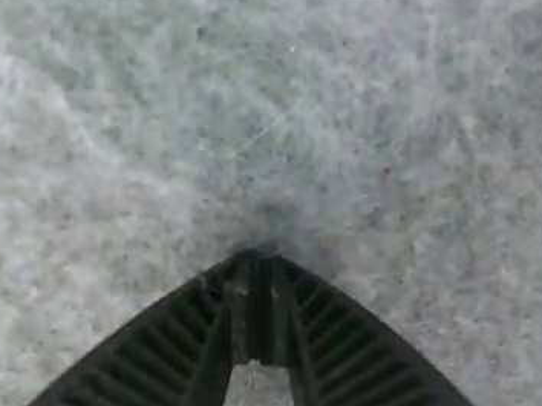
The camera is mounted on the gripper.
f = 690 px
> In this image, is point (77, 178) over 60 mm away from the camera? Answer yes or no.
yes
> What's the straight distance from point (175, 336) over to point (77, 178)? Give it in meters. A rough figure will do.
0.03 m
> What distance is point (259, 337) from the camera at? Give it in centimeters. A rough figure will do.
12 cm
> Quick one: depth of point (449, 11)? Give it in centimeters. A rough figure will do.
11 cm
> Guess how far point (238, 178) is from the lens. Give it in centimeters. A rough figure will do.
12 cm
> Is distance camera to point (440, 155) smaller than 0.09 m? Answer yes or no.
no
